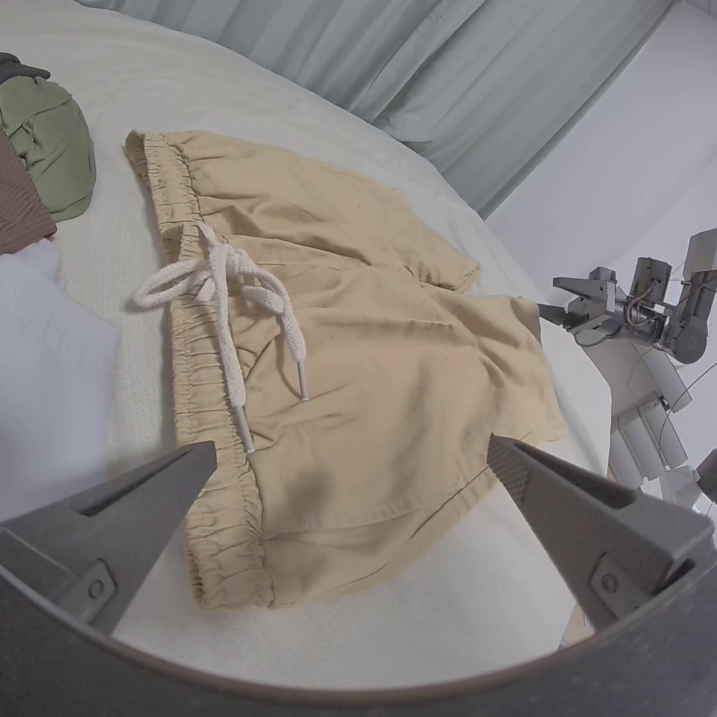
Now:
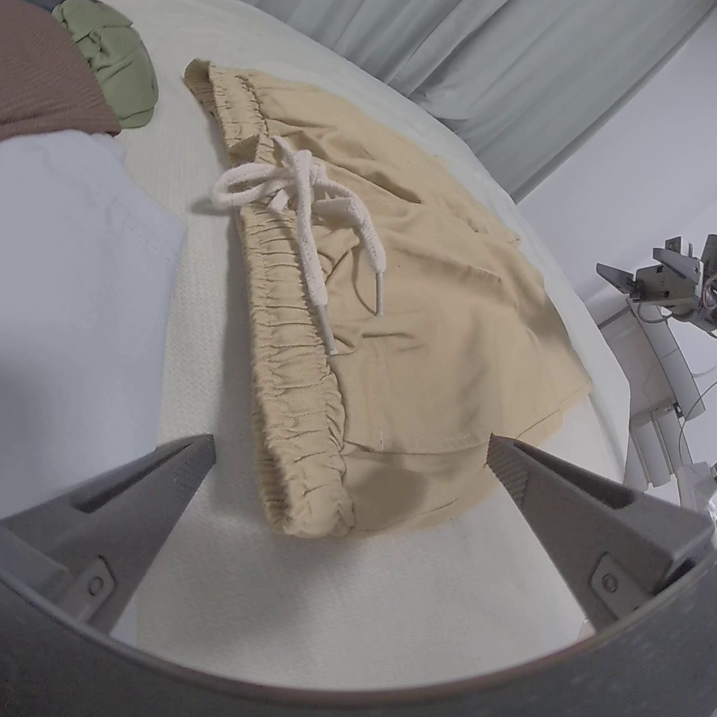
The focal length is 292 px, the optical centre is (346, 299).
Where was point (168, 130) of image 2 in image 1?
[105, 217]
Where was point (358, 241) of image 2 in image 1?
[280, 331]
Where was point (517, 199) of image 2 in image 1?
[486, 214]
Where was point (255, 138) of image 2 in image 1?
[181, 227]
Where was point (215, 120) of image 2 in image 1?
[150, 199]
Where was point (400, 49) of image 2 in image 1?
[361, 76]
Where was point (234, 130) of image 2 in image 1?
[166, 213]
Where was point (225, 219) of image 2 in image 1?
[158, 312]
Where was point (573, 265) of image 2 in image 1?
[547, 274]
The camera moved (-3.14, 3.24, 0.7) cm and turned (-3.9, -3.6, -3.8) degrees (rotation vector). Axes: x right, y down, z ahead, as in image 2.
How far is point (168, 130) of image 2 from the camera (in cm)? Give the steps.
In image 1: (105, 217)
Lens distortion: too large to triangulate
Estimated depth ≈ 15.1 cm
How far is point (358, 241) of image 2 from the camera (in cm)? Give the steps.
In image 1: (280, 331)
Lens distortion: small
Corrected for the turn = (280, 331) rotated by (3.9, 3.6, 3.8) degrees = (298, 307)
Disparity in y = 307 - 241 = 66 px
Pixels from centre = 307 - 299 = 8 px
Depth = (focal length · move down - pixels from centre · move ahead) / disparity = (292 · 3.24 - 8 · 0.7) / 66 = (946.08 - 5.6) / 66 = 940.48 / 66 = 14.2 cm
